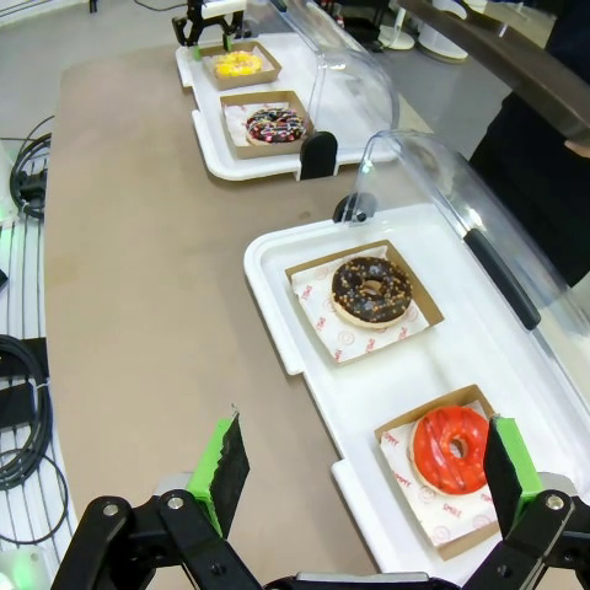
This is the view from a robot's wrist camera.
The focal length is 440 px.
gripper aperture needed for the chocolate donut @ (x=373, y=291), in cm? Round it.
Looks like 9 centimetres.

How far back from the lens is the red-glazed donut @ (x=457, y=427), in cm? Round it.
Roughly 43 centimetres.

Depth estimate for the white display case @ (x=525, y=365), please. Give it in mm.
I'd estimate 521 millimetres.

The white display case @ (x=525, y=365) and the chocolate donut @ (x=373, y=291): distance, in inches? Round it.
Around 8 inches, point to point.

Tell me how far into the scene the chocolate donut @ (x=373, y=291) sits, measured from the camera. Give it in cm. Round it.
Close to 50 centimetres.

